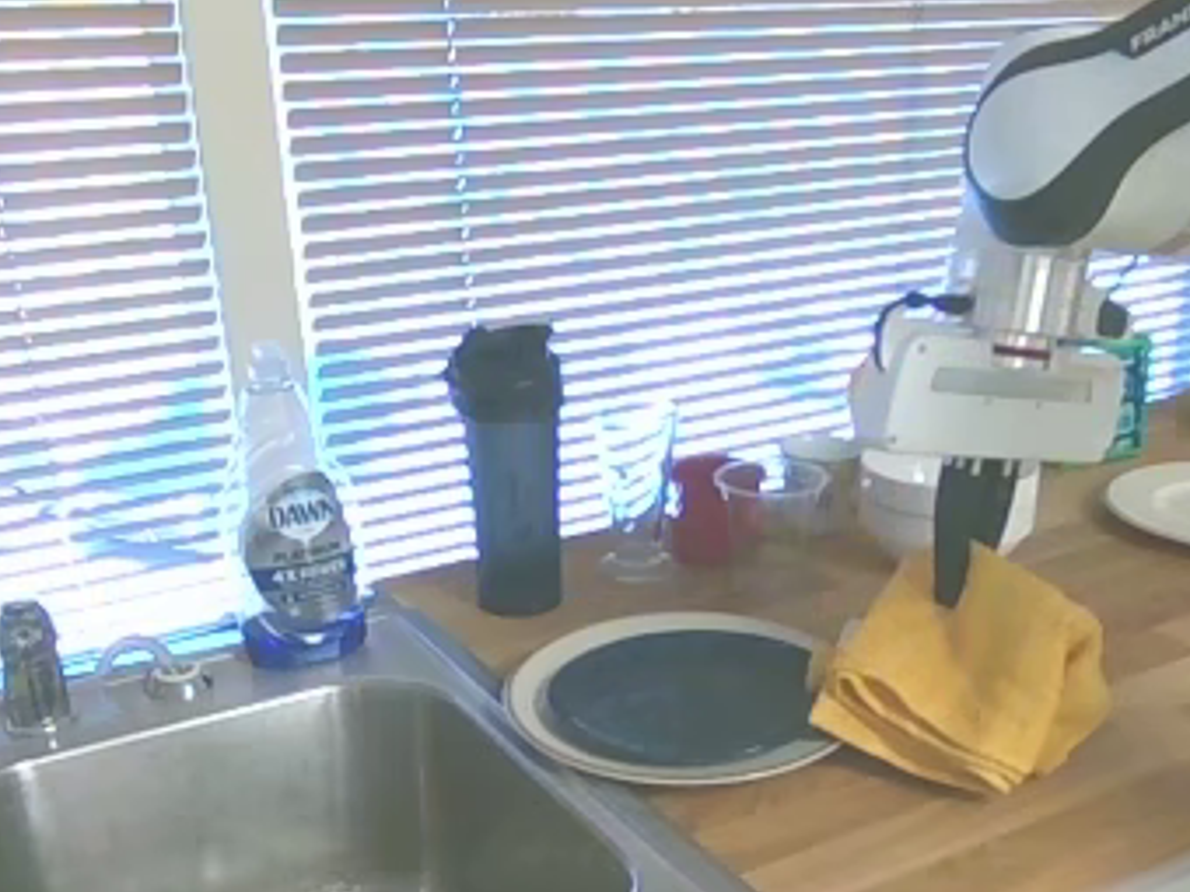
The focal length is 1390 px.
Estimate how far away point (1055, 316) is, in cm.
84.4
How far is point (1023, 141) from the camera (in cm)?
71.1
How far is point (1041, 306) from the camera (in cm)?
83.9
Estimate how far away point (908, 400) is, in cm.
84.1
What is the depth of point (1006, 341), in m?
0.858
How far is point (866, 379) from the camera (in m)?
0.855
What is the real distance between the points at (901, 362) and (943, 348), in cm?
3.1
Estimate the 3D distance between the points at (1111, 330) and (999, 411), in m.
0.090
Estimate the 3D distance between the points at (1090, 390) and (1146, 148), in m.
0.242
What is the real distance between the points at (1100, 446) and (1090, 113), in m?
0.286
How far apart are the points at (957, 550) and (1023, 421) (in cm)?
9.2
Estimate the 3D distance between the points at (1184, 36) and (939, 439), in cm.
26.7
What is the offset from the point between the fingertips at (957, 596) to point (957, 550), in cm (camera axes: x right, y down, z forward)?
-0.6, -2.9, -2.2
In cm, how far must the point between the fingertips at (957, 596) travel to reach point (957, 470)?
8.9
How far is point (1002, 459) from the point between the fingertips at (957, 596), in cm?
9.4
